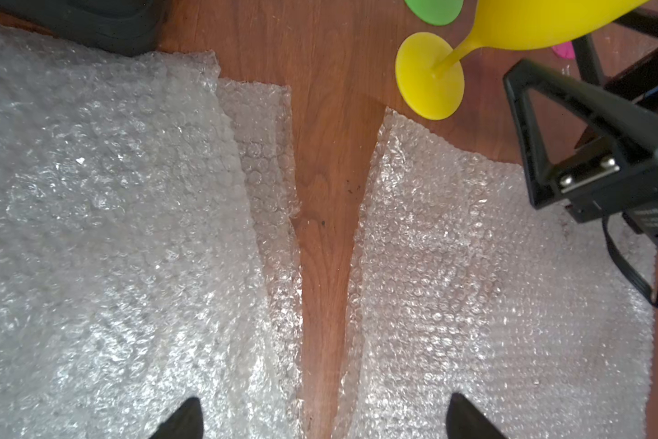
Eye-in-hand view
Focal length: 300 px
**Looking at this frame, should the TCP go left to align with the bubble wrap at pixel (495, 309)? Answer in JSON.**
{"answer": false}

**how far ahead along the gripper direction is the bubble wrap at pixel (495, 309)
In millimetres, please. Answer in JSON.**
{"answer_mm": 157}

